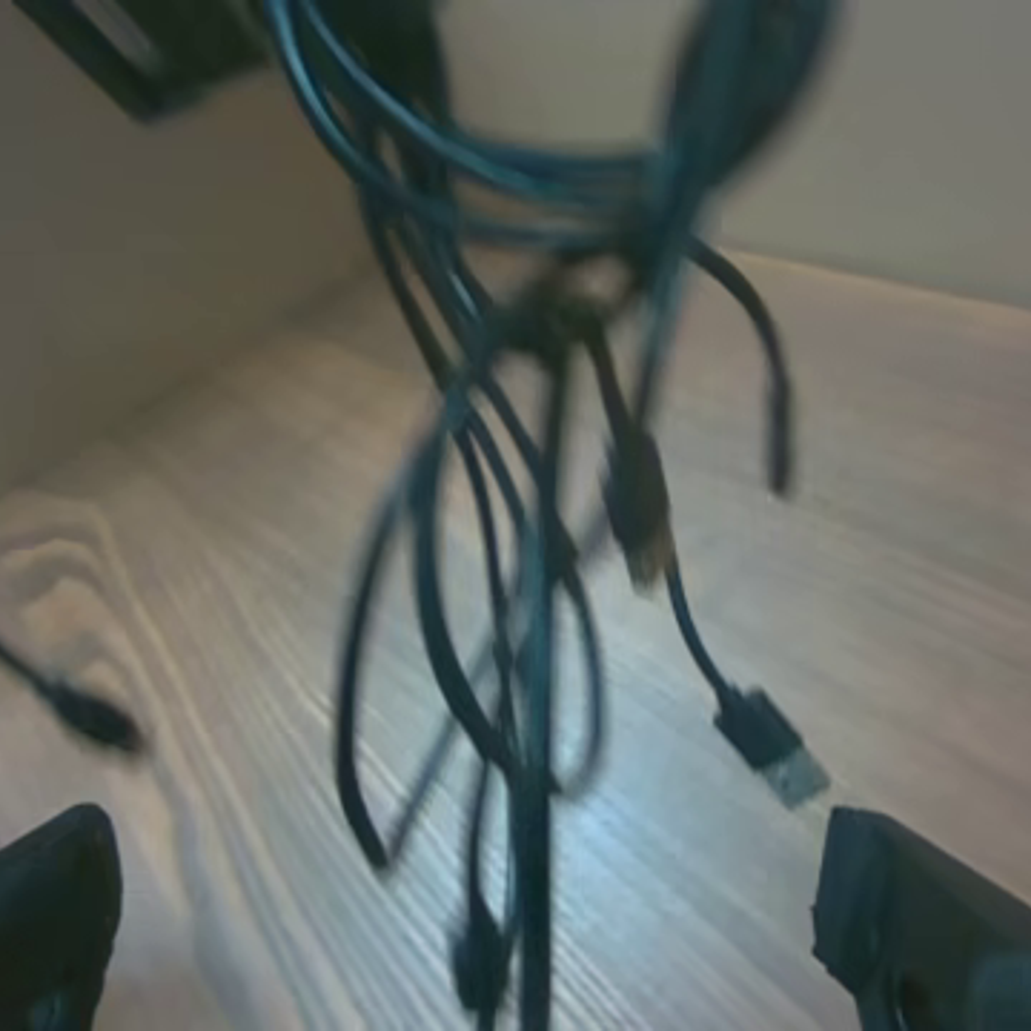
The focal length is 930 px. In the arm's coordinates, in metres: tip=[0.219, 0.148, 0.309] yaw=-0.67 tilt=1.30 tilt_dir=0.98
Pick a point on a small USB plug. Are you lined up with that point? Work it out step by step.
Small USB plug: pixel (780, 760)
Where the gripper would land if it went straight down: below the picture
Offset right in the picture ≈ 0.050 m
Offset up in the picture ≈ 0.213 m
Picture right, in the arm's axes = (cos(yaw), sin(yaw)) = (cos(-0.67), sin(-0.67)) = (0.784, -0.621)
Picture up, in the arm's axes = (-sin(yaw), cos(yaw)) = (0.621, 0.784)
Move = offset right × picture right + offset up × picture up = 0.050 × (0.784, -0.621) + 0.213 × (0.621, 0.784) = (0.171, 0.136) m
Target = tip + move = (0.219, 0.148) + (0.171, 0.136) = (0.390, 0.284) m
Distance to move = √(0.171² + 0.136²) = 0.218 m
Lined up (within 0.02 m)? 0.218 ≥ 0.02, so no
